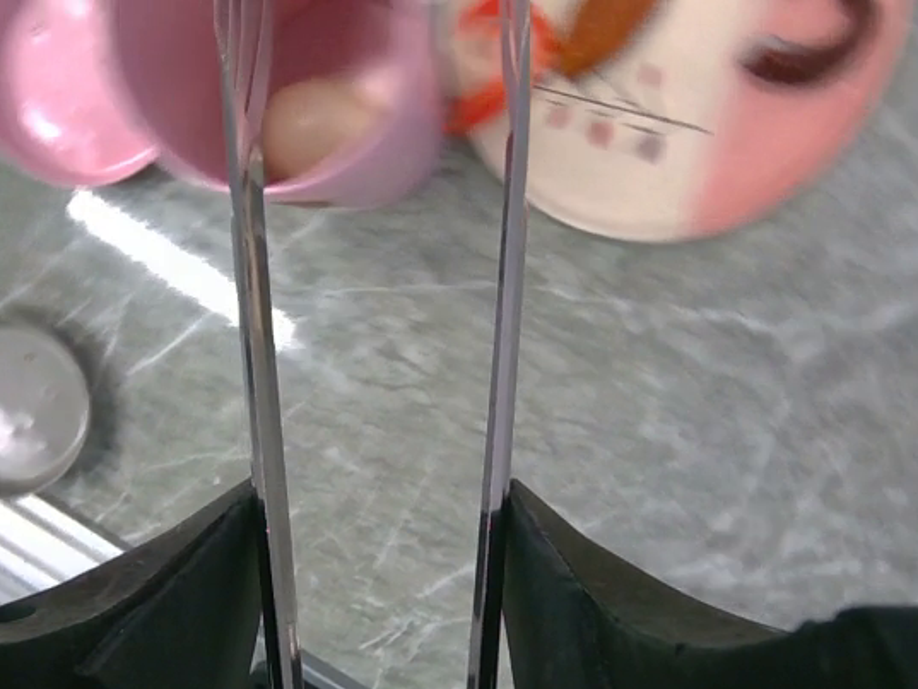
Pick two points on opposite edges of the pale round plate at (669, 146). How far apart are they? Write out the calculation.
Actual size ≈ 16.0 cm
Opposite edges: (532, 121), (864, 121)
Size in pixels = 864 - 532 = 332 px
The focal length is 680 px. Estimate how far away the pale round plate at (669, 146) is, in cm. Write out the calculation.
Distance from the camera = focal length · actual size / size in pixels = 680 · 16.0 / 332 = 32.8 cm
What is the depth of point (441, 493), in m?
0.405
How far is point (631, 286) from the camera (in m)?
0.362
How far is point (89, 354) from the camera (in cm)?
41.1
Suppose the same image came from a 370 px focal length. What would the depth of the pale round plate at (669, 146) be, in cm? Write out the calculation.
Distance from the camera = focal length · actual size / size in pixels = 370 · 16.0 / 332 = 17.8 cm
